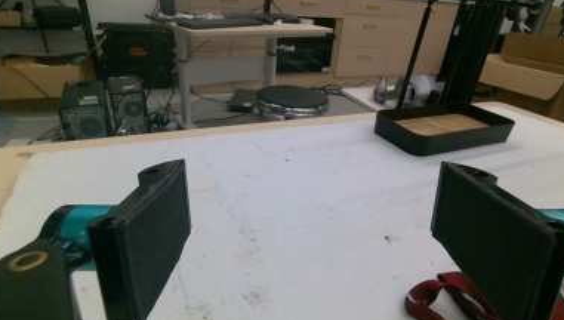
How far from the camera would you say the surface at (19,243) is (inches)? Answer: 9.5 in from the camera.
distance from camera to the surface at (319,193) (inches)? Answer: Looks like 13.0 in.
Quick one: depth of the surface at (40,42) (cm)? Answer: The camera is 241.6 cm from the surface at (40,42).
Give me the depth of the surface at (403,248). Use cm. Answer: 26.7 cm.
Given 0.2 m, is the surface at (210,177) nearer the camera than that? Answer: No.
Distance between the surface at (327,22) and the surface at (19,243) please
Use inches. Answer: Just about 112.8 in.
